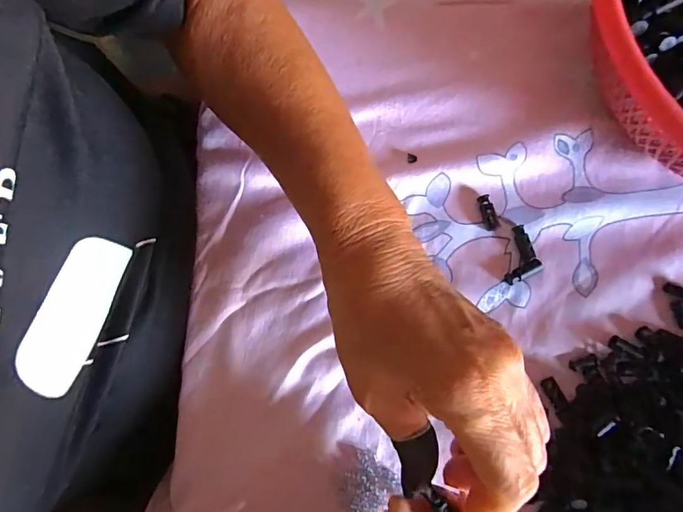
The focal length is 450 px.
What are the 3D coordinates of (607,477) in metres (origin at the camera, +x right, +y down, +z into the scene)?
(0.149, 0.124, 0.253)

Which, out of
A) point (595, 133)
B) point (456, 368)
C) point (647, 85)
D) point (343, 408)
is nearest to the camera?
point (456, 368)

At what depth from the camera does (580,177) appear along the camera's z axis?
313 millimetres

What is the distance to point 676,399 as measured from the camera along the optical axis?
27.1 centimetres

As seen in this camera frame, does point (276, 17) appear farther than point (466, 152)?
No

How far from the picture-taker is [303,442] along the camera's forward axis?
280 mm

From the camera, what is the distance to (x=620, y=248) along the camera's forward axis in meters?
0.30

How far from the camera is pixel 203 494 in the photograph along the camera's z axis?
0.28 meters

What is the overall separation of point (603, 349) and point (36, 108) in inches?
13.32

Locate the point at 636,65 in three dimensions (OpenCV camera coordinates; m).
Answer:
(0.148, -0.095, 0.226)

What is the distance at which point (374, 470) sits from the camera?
28.0 centimetres

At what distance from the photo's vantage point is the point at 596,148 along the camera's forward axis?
1.037ft

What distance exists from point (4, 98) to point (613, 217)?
0.34 metres

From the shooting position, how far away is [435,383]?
18.1 centimetres

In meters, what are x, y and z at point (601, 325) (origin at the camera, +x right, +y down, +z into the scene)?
(0.170, 0.046, 0.296)

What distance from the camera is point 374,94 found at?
32.4 cm

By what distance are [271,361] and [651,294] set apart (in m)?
0.25

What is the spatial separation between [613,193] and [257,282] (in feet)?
0.82

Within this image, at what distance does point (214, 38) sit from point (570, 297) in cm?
27.2

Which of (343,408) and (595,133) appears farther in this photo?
(595,133)

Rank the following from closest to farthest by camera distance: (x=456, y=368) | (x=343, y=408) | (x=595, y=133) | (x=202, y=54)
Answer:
(x=456, y=368) < (x=202, y=54) < (x=343, y=408) < (x=595, y=133)

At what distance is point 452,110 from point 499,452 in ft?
0.77

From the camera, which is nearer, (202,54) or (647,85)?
(647,85)
